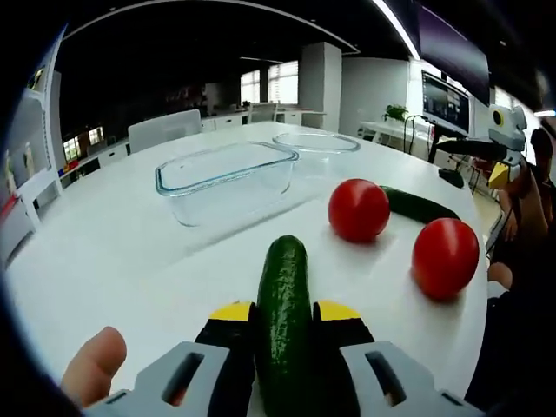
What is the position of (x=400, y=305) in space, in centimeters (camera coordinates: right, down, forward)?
(9.9, 8.0, 11.9)

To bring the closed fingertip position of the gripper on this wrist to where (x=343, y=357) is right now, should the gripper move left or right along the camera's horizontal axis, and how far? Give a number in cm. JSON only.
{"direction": "right", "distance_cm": 2.4}

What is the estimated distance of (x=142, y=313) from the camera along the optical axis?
10.5 centimetres

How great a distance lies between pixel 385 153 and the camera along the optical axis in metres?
0.55

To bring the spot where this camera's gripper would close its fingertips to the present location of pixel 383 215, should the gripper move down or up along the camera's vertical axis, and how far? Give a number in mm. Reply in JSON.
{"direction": "up", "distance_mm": 47}

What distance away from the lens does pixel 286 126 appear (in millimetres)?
951

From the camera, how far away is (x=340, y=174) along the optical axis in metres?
0.35

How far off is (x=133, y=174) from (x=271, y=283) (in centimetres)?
55.6

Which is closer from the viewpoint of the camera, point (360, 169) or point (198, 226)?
point (198, 226)

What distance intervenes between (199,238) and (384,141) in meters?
2.34

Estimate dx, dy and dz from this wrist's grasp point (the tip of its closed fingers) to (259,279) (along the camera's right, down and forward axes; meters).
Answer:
(-0.019, 0.008, 0.026)

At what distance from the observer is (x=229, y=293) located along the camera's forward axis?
0.14m

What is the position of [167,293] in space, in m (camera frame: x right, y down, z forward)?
(-0.104, 0.073, 0.128)

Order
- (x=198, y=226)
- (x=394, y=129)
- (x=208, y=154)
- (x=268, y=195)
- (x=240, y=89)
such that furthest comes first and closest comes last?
1. (x=240, y=89)
2. (x=394, y=129)
3. (x=208, y=154)
4. (x=268, y=195)
5. (x=198, y=226)

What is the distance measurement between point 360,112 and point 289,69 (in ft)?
7.04

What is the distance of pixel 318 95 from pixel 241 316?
14.315ft

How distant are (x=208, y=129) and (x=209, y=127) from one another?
0.03m

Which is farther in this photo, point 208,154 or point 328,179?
point 328,179

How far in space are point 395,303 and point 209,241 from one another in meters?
0.20

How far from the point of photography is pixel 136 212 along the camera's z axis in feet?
0.77

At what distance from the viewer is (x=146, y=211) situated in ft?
0.78

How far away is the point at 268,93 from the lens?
13.727 ft

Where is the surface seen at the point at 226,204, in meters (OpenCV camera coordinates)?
(-0.071, -0.008, 0.220)

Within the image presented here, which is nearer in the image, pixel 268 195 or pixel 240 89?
pixel 268 195

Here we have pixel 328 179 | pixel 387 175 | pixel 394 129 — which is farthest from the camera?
pixel 394 129

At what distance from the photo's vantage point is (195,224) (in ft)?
0.68

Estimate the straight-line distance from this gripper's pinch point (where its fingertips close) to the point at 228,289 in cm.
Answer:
4.9
